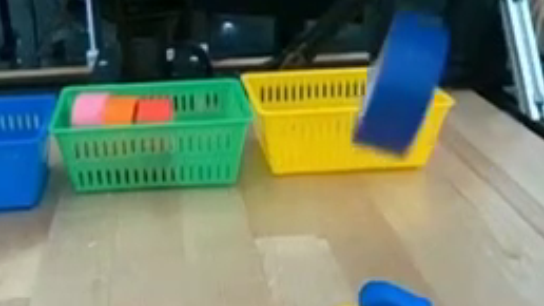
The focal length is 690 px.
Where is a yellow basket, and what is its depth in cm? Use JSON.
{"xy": [304, 115], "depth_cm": 51.2}
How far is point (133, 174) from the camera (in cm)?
51.8
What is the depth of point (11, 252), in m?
0.455
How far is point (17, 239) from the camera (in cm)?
47.0
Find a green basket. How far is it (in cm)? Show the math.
Pixel: (184, 153)
Endpoints: (58, 140), (245, 130)
Apparent size = √((245 − 58)² + (140 − 130)²) = 187 px
Physical size ≈ 13.7 cm
Distance from the camera = focal length × physical size / apparent size = 690 × 13.7 / 187 = 50.6 cm
